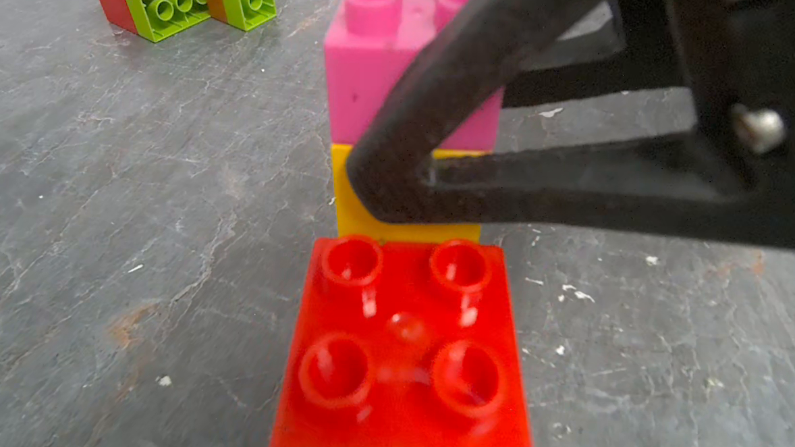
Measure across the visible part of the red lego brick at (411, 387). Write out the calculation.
True size ≈ 3.4 cm
Endpoints: (284, 380), (524, 395)
Size in the image = √((524 - 284)² + (395 - 380)²) = 240 px
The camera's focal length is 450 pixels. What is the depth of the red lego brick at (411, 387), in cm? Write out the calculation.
Depth = focal length · true size / size in the image = 450 · 3.4 / 240 = 6.4 cm
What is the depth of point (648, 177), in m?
0.074
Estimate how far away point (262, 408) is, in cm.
15.1
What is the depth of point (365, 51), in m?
0.077
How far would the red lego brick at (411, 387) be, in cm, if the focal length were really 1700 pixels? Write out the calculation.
Depth = focal length · true size / size in the image = 1700 · 3.4 / 240 = 24.1 cm
